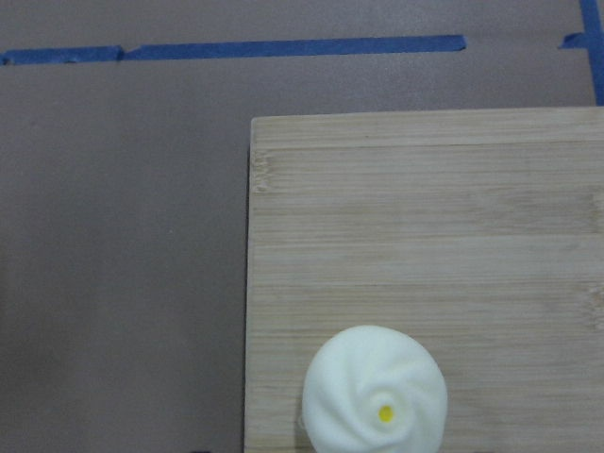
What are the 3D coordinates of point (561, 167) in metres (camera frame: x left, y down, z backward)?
(-0.124, -0.028, -0.209)

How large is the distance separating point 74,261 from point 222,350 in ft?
0.297

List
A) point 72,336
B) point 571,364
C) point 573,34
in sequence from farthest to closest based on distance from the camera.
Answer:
point 573,34, point 72,336, point 571,364

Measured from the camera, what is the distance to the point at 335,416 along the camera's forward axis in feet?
0.538

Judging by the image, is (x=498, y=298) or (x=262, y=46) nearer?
(x=498, y=298)

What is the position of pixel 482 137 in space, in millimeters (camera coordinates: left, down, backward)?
(-88, -43, -214)

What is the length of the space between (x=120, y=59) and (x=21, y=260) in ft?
0.403

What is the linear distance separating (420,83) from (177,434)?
0.218 m

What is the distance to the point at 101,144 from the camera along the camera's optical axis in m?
0.239

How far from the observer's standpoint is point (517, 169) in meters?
0.209

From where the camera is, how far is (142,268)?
0.733 feet

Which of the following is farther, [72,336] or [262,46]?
[262,46]

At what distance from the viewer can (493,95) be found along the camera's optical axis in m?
0.236

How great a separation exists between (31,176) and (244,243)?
0.124m

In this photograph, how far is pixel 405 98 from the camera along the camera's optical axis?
0.238 m

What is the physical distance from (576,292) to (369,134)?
11.9 centimetres

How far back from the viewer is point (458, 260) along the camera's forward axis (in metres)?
0.201

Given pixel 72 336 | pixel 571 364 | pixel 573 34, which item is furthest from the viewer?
pixel 573 34

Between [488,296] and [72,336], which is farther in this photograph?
[72,336]

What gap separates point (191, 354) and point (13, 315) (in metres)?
0.094

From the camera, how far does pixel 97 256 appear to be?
8.89 inches

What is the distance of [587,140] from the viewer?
211mm

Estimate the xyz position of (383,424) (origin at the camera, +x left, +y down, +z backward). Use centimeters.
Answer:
(-3.0, 7.4, -16.1)
